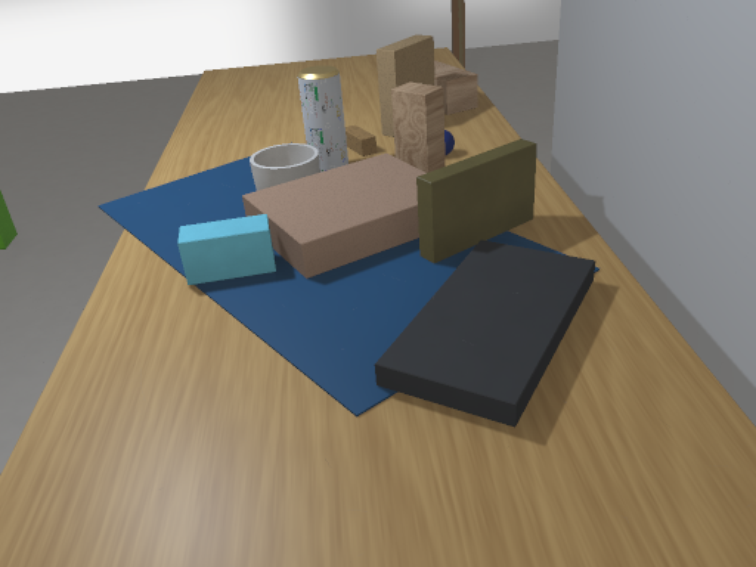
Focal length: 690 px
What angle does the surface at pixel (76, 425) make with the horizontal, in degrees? Roughly 0 deg
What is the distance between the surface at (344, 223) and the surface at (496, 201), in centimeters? Roughly 16.0 centimetres
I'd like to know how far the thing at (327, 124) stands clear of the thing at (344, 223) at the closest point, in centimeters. Roughly 6.3 centimetres
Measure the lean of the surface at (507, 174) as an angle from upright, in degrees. Roughly 0 deg
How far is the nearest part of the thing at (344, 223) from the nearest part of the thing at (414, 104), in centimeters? Roughly 1.0 centimetres
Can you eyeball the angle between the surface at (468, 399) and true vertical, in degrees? Roughly 1 deg
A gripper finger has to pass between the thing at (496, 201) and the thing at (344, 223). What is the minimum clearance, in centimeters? Roughly 2.7 centimetres
